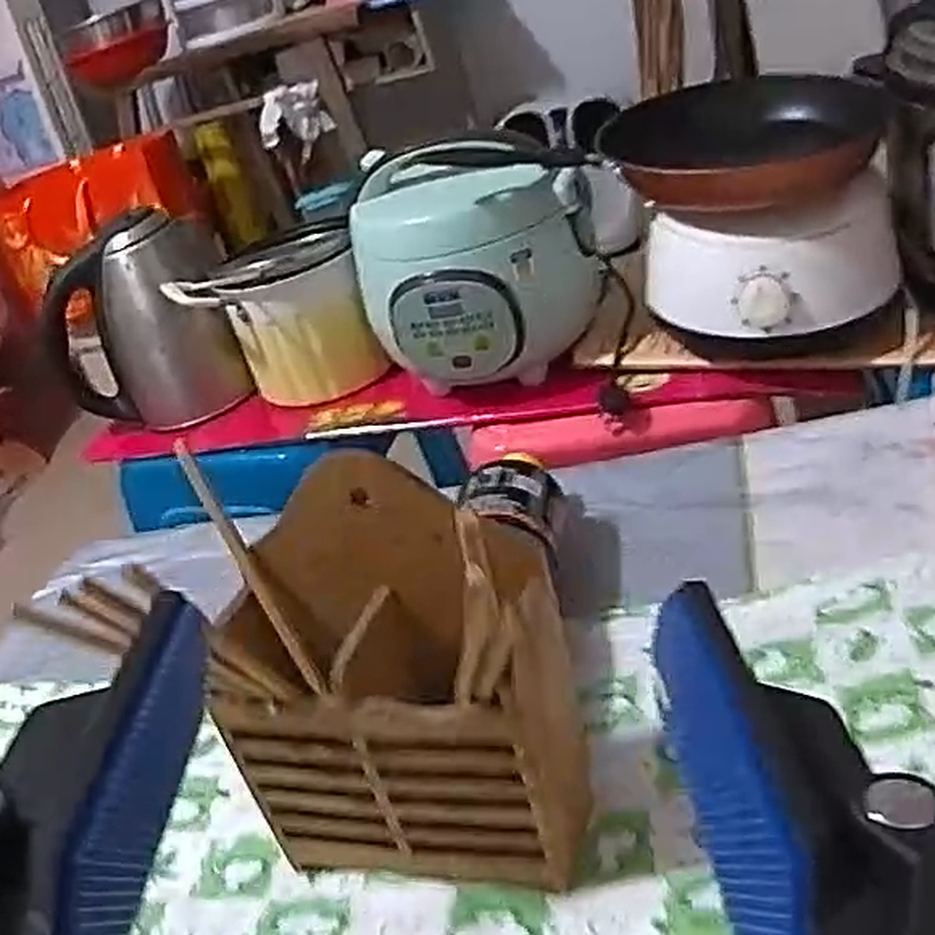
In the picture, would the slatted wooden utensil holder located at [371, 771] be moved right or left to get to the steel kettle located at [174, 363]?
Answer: left
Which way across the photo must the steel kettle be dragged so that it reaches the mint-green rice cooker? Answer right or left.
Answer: right
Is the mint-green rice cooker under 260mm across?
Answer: yes
